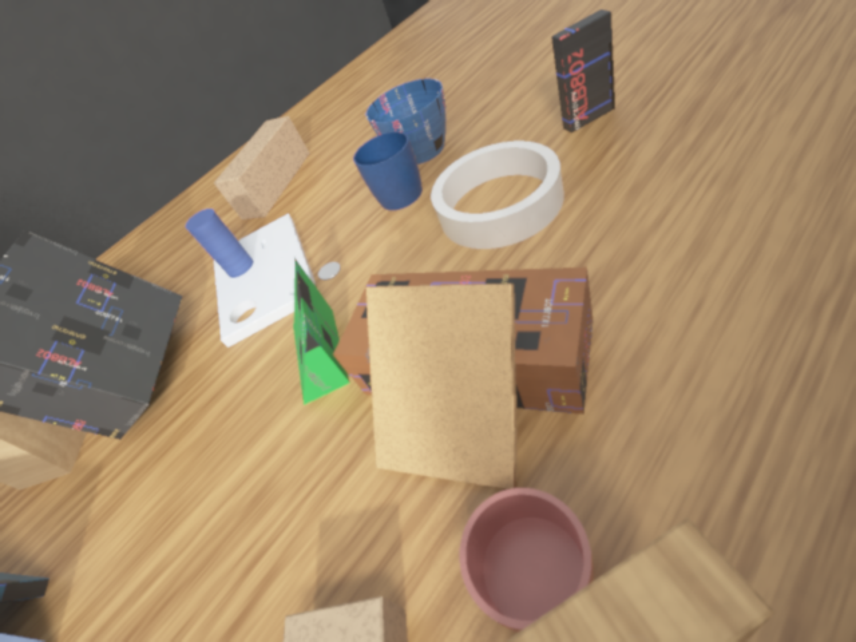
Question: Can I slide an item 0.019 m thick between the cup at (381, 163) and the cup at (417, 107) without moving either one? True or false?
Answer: False

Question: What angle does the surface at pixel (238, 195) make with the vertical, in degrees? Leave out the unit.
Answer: 0

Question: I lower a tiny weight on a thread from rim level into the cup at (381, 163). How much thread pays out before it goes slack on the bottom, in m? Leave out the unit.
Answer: 0.044

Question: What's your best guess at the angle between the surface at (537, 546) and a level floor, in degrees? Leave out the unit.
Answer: 0

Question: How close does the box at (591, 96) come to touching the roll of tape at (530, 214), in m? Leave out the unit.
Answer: 0.049

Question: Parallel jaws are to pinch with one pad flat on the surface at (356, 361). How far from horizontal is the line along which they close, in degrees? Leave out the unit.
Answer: 2

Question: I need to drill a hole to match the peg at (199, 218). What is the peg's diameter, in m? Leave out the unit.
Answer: 0.024

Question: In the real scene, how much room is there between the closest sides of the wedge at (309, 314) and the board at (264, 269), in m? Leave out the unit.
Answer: 0.019

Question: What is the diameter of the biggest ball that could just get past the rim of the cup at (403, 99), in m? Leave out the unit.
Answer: 0.068

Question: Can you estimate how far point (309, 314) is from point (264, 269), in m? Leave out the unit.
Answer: 0.138

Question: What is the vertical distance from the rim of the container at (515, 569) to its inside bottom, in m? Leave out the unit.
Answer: 0.023

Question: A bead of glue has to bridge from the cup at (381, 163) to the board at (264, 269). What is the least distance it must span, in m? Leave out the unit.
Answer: 0.073

